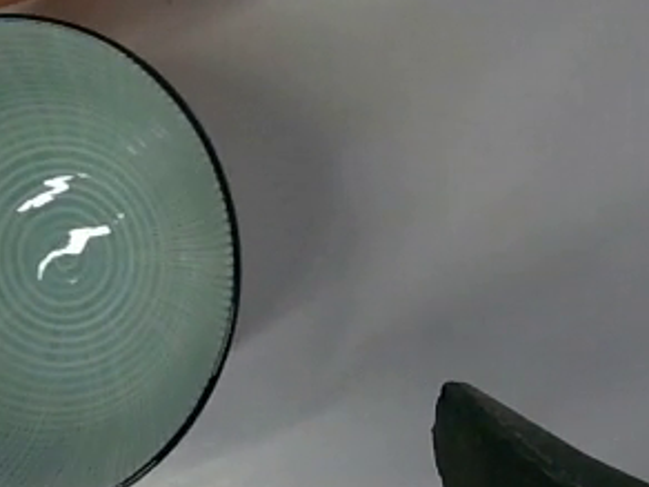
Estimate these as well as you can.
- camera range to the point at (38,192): 233 millimetres
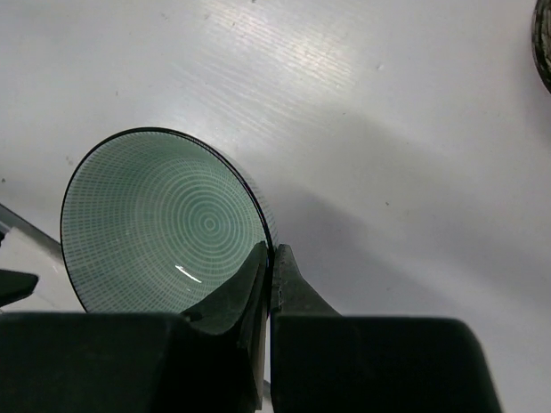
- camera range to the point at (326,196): 277 millimetres
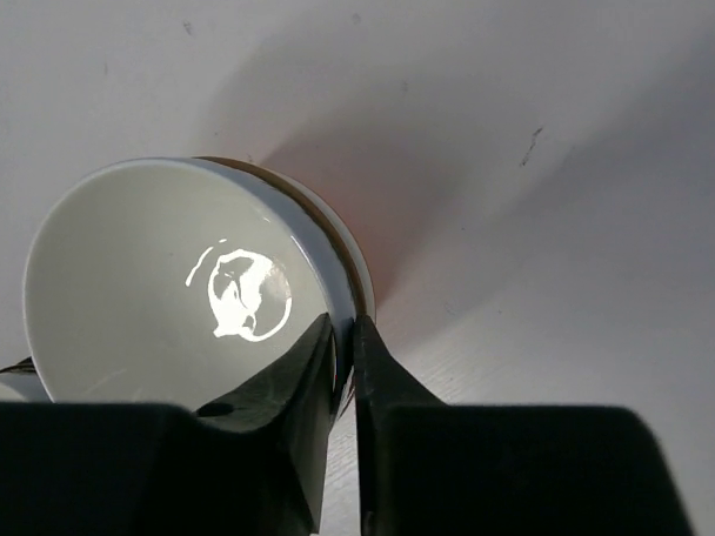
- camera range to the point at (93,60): 249 millimetres
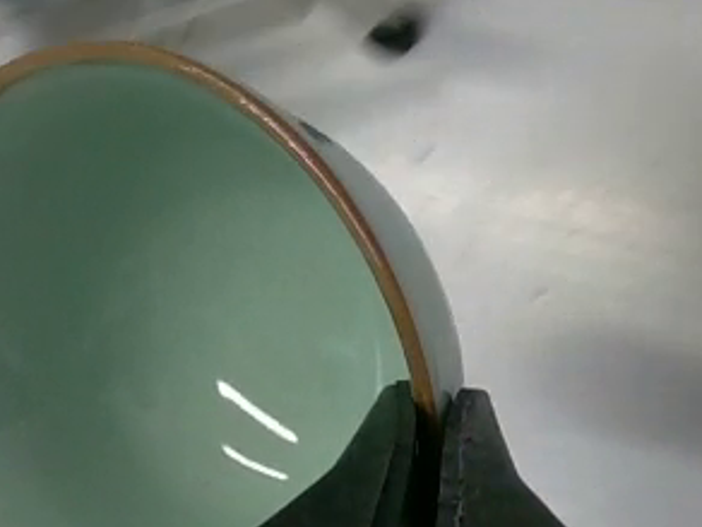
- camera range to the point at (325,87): 375 millimetres
